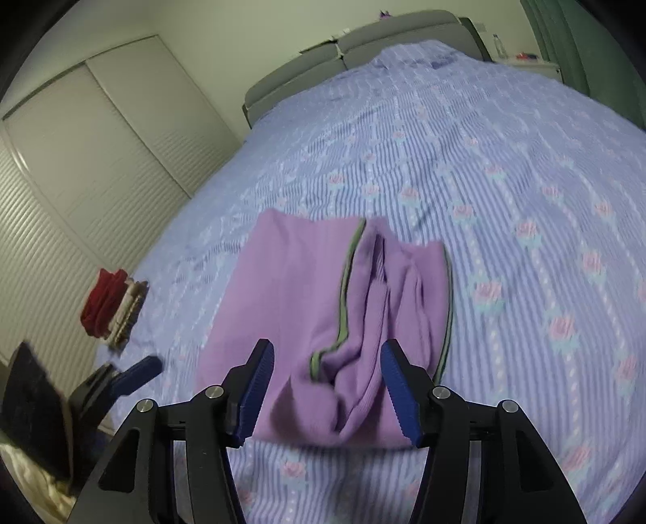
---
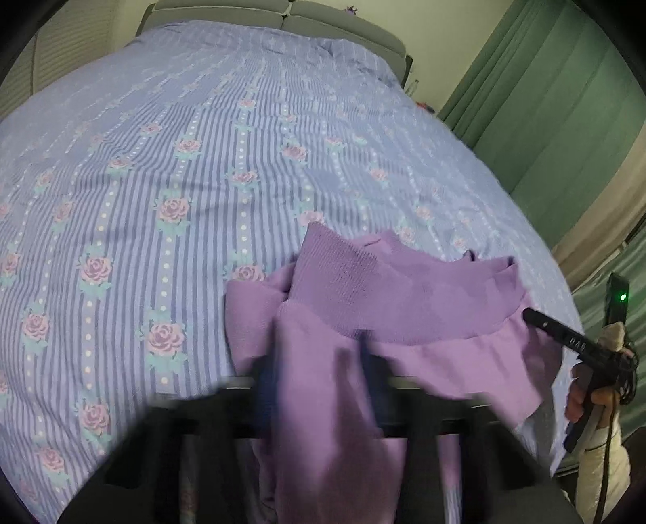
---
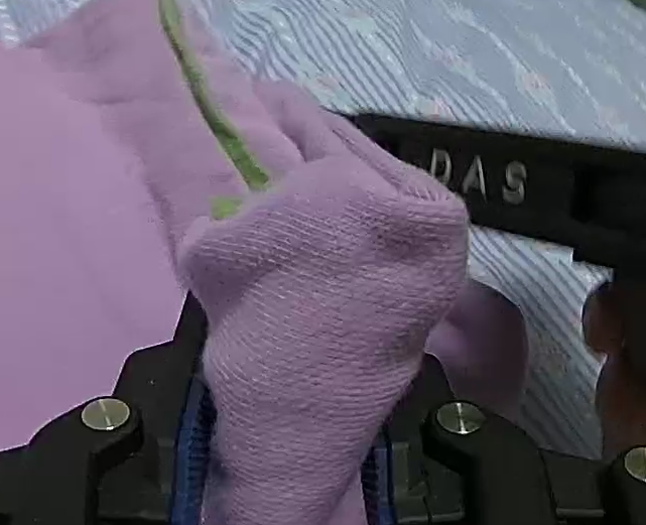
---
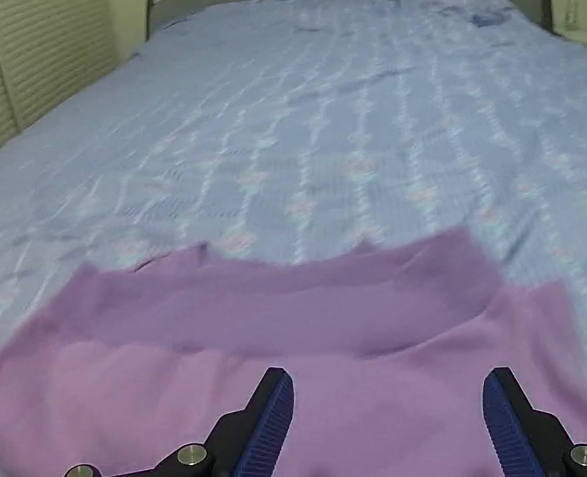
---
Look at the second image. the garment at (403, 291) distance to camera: 6.7 in
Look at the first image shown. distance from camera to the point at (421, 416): 2.5 in
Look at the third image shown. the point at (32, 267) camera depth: 5.9 in
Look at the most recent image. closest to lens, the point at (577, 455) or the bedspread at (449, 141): The point at (577, 455)
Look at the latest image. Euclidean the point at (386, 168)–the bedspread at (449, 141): 3.3 in
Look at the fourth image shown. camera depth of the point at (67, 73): 68.4 in
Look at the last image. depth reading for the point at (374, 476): 6.2 in
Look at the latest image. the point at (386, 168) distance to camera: 14.3 in
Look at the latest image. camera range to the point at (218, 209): 14.0 in
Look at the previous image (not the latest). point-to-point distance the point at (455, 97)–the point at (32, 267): 10.0 in
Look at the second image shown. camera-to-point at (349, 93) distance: 17.7 in
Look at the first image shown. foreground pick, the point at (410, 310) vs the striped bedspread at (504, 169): The point at (410, 310)
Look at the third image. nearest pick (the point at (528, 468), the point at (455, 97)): The point at (528, 468)
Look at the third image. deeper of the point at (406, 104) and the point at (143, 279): The point at (406, 104)
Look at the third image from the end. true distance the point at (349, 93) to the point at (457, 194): 13.1 in
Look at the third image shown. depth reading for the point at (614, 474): 2.8 in
